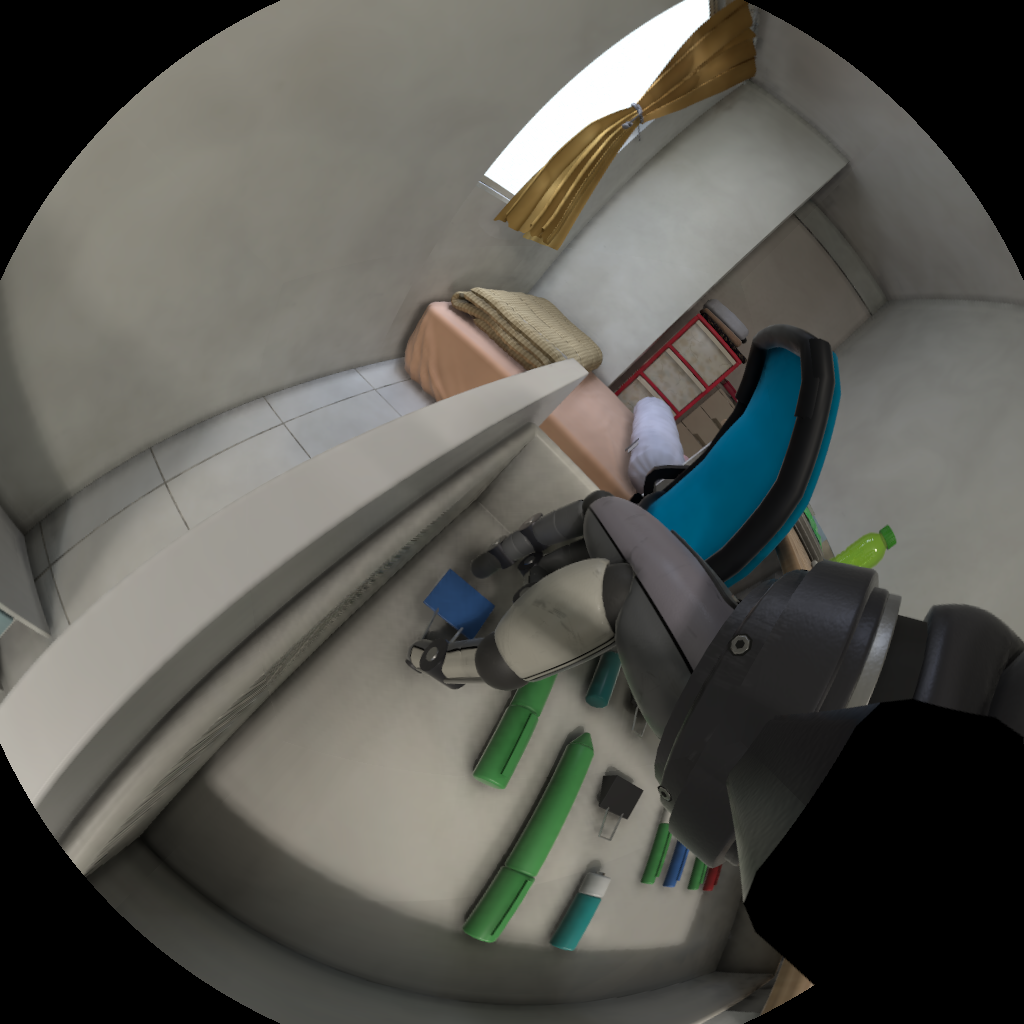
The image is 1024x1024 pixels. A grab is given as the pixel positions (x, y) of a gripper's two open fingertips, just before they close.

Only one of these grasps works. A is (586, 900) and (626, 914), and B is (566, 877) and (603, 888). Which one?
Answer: B

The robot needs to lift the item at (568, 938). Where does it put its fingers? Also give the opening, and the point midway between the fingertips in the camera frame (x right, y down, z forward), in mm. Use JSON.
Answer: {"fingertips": [[545, 959], [598, 852]], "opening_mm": 72, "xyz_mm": [31, 197, 81]}

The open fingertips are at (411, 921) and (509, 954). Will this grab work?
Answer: No

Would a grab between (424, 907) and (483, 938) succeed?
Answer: No

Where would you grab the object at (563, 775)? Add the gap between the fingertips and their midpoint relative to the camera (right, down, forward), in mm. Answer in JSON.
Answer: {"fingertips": [[504, 818], [558, 844]], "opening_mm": 36, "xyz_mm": [10, 145, 104]}

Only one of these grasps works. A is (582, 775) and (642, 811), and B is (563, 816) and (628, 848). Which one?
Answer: A

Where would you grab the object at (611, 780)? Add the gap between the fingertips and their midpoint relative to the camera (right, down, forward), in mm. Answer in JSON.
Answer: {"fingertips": [[602, 831], [624, 767]], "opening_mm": 43, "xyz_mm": [57, 161, 136]}

